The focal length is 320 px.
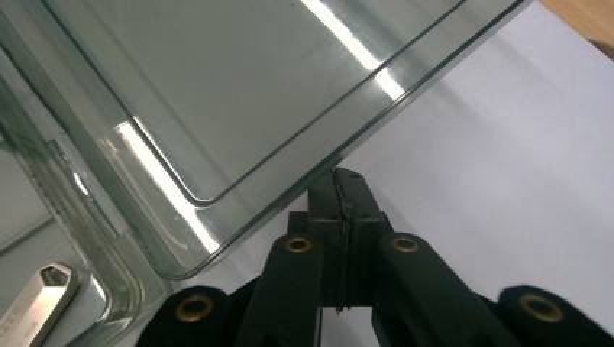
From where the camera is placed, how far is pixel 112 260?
0.07 meters

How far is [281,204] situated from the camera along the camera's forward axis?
9.2 cm

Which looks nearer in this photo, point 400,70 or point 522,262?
point 522,262

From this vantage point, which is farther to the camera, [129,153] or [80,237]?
[129,153]

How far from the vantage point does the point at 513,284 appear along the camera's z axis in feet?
0.35

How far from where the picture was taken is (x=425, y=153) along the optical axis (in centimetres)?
12.2

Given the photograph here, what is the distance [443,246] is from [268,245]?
0.06 m

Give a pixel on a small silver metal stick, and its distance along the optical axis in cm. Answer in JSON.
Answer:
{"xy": [36, 300], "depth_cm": 9.2}

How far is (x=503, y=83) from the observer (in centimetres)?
13.3

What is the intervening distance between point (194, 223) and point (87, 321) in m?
0.04

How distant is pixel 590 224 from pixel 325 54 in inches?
4.77

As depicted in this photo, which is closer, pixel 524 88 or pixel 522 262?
pixel 522 262

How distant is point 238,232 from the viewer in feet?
0.35

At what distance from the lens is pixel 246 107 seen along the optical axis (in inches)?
4.85

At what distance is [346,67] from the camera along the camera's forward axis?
0.13 meters

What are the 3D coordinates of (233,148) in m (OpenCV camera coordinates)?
(-0.027, -0.009, 0.117)

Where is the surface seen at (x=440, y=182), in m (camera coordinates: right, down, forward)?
(0.051, 0.004, 0.118)
